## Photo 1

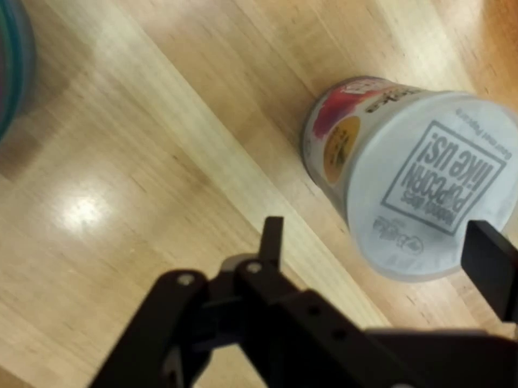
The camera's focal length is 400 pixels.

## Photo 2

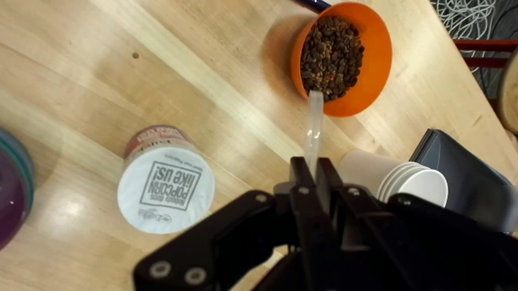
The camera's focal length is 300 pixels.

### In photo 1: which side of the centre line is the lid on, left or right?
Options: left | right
right

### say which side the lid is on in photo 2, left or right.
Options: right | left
left

